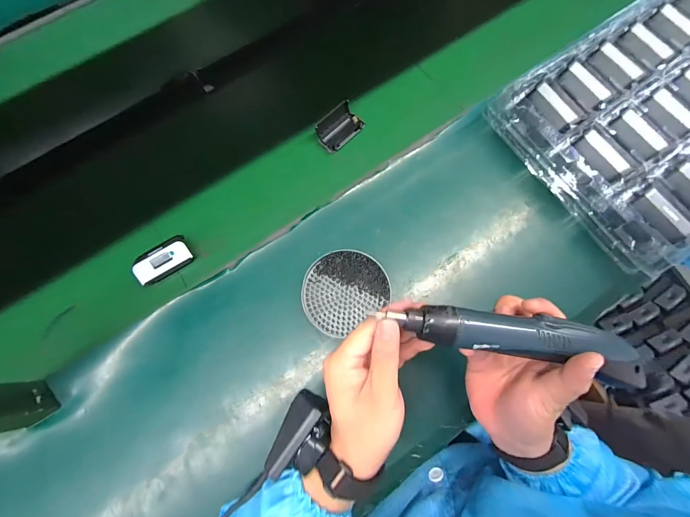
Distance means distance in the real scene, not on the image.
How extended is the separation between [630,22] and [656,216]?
11.50 inches

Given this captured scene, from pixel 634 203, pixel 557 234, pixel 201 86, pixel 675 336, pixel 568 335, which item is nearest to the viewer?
pixel 568 335

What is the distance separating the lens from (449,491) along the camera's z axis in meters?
0.387

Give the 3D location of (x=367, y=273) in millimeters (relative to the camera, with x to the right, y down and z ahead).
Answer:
(30, 20, 420)

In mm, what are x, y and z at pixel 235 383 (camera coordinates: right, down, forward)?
(-142, 163, 413)

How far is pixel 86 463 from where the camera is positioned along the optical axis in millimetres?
396

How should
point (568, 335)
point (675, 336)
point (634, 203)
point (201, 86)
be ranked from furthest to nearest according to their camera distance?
1. point (675, 336)
2. point (201, 86)
3. point (634, 203)
4. point (568, 335)

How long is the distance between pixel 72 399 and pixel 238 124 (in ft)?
1.600

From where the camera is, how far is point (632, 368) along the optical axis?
0.834 feet

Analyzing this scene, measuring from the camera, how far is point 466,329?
0.820 feet

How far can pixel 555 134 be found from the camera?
1.334 feet

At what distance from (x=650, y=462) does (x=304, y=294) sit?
0.728 metres

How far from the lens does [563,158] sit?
1.339ft

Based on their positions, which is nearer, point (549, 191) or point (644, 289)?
point (549, 191)

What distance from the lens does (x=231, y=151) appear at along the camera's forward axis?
1.978 ft

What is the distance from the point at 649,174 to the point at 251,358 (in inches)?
22.45

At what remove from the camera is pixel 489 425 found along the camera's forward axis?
307 millimetres

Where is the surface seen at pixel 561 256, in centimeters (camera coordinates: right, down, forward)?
(29.2, -0.3, 42.8)

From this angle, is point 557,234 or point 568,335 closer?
point 568,335

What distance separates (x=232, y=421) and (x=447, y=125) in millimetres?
511

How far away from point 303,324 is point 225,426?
0.516 feet

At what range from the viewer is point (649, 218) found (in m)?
0.372

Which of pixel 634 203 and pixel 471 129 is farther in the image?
pixel 471 129
